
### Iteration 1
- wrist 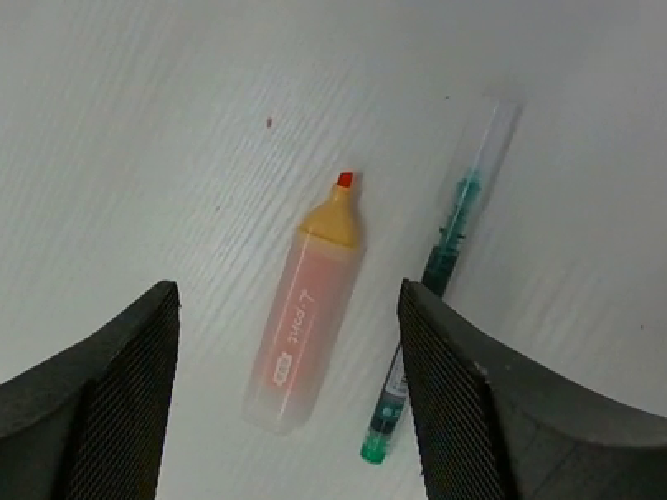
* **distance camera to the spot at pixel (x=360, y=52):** 24 cm
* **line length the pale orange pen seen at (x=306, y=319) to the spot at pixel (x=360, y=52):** 10 cm

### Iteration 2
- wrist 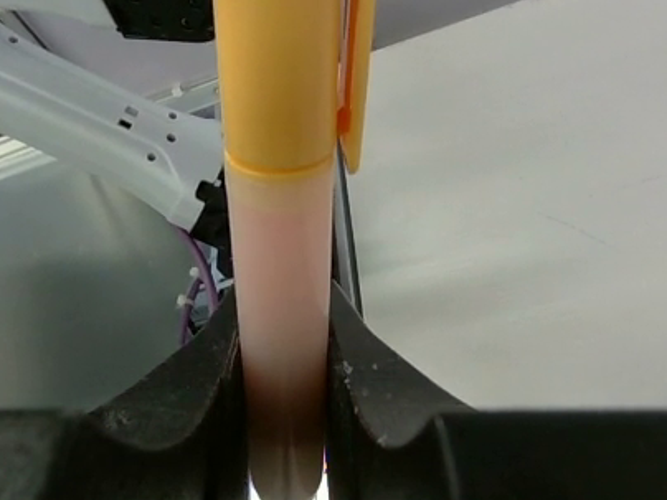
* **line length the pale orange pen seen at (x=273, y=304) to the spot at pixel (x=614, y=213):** 43 cm
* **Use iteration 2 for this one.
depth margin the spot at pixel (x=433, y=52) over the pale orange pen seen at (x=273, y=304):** 53 cm

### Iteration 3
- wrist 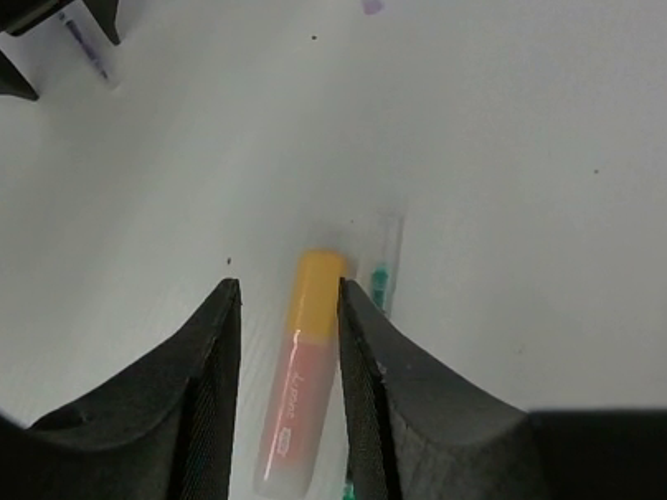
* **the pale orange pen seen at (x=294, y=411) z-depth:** 31 cm
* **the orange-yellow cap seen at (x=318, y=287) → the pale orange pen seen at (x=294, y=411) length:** 6 cm
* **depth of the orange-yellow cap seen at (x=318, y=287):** 32 cm
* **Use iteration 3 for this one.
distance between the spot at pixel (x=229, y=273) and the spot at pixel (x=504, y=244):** 14 cm
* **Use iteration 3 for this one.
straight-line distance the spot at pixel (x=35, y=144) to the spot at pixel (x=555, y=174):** 29 cm

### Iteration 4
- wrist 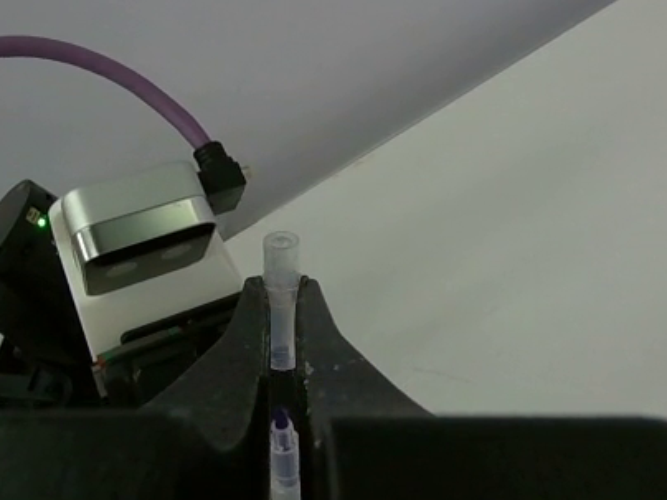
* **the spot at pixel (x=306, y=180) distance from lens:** 76 cm
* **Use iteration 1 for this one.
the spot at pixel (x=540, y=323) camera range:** 24 cm
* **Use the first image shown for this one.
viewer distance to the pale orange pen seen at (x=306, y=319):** 24 cm
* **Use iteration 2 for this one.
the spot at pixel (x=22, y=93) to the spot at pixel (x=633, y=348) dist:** 41 cm
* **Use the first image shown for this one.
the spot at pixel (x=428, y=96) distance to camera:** 23 cm
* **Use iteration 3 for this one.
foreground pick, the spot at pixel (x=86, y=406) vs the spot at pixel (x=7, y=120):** the spot at pixel (x=86, y=406)
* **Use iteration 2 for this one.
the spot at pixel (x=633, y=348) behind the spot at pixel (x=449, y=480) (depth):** 38 cm
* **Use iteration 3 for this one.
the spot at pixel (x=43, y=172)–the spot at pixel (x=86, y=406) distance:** 32 cm
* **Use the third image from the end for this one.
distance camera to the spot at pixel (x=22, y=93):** 37 cm
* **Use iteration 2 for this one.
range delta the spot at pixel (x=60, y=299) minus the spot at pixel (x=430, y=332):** 15 cm
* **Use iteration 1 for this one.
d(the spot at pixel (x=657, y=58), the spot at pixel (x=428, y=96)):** 8 cm
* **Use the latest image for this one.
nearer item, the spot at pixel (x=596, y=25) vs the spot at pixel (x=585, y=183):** the spot at pixel (x=585, y=183)
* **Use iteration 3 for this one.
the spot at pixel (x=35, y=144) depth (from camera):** 36 cm
